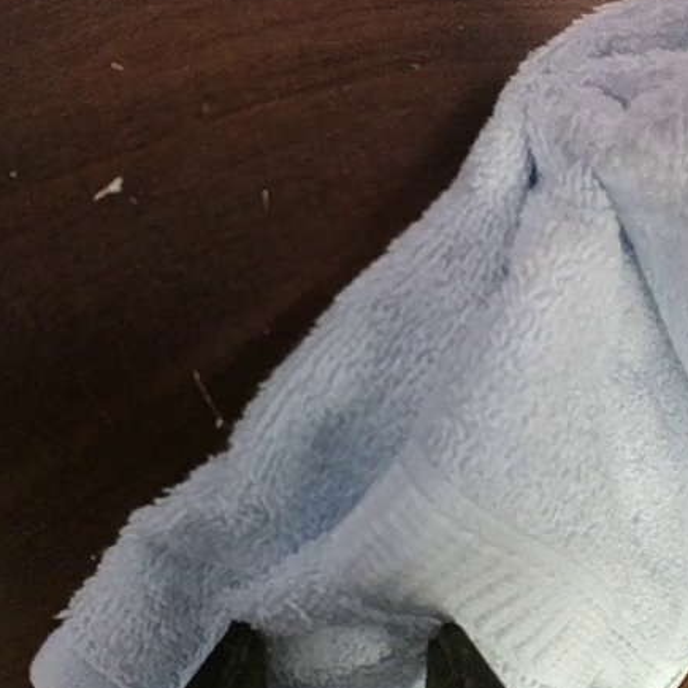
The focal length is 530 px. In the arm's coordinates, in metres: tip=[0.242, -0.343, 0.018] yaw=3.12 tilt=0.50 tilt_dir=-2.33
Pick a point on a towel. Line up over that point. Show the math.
Towel: pixel (546, 431)
Spot straight below the gripper: (345, 649)
Gap right in the picture: about 0.034 m
Gap up in the picture: about 0.043 m
Picture right, in the arm's axes = (cos(yaw), sin(yaw)) = (cos(3.12), sin(3.12)) = (-1.000, 0.022)
Picture up, in the arm's axes = (-sin(yaw), cos(yaw)) = (-0.022, -1.000)
Move = gap right * picture right + gap up * picture up = 0.034 * (-1.000, 0.022) + 0.043 * (-0.022, -1.000) = (-0.035, -0.042) m
Goal = tip + move = (0.242, -0.343) + (-0.035, -0.042) = (0.207, -0.385) m
Distance to move = sqrt((-0.035)^2 + (-0.042)^2) = 0.055 m
Already lined up (within 0.02 m)? 0.055 >= 0.02, so no
